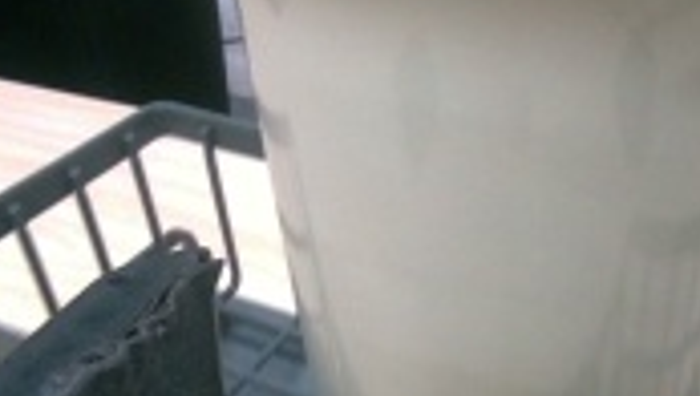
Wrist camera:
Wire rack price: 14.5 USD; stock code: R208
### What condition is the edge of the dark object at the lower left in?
Rough and ragged

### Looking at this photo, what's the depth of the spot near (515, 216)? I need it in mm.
roughly 109mm

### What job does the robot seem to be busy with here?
Placing or removing something at a rack

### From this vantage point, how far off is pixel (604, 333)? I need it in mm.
roughly 119mm

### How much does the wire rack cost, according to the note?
14.5 USD

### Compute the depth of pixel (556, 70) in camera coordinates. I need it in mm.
roughly 99mm

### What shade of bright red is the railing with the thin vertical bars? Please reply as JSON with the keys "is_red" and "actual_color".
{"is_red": false, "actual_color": "grey"}

